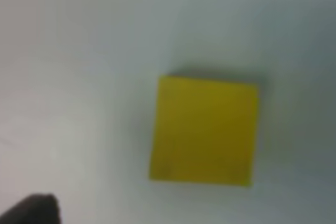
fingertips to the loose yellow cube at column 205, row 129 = 0.070 m.
